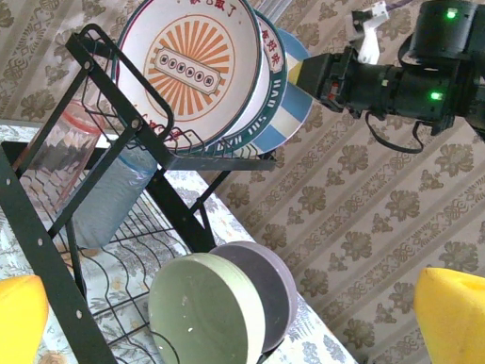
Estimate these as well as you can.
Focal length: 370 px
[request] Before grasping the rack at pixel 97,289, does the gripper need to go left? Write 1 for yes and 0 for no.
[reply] 1
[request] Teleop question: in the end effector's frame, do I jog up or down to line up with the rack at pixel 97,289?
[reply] down
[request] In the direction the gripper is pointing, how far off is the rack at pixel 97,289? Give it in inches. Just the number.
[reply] 11.3
